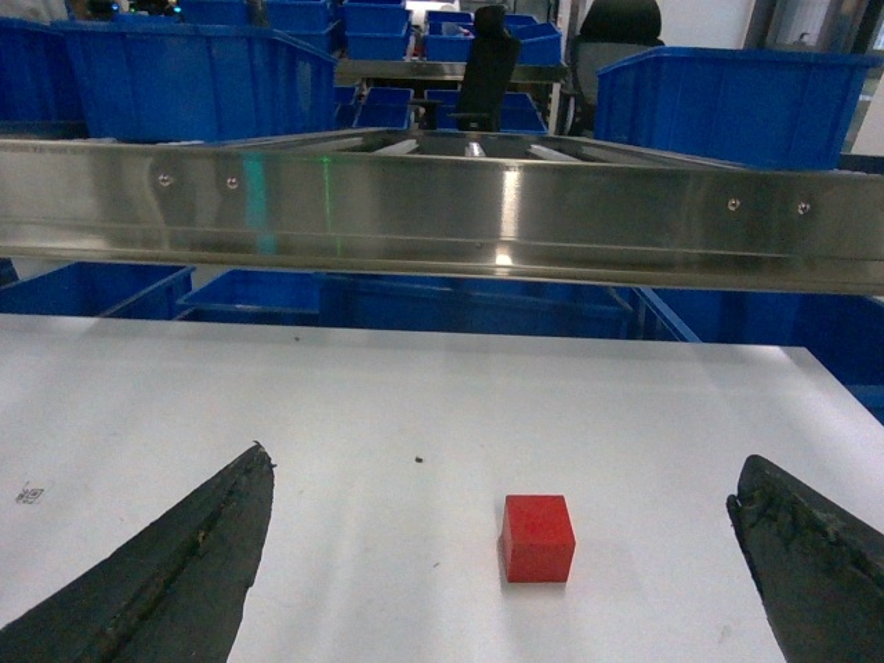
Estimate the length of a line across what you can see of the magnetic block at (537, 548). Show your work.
Real size ≈ 4.8 cm
Edges: (537, 495), (537, 582)
Apparent size = 582 - 495 = 87 px
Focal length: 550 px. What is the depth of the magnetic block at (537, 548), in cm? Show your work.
Distance = focal length × real size / apparent size = 550 × 4.8 / 87 = 30.3 cm
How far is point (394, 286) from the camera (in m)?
0.819
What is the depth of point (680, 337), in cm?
78.7
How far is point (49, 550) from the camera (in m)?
0.324
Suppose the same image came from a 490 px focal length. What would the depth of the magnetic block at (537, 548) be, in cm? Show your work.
Distance = focal length × real size / apparent size = 490 × 4.8 / 87 = 27.0 cm
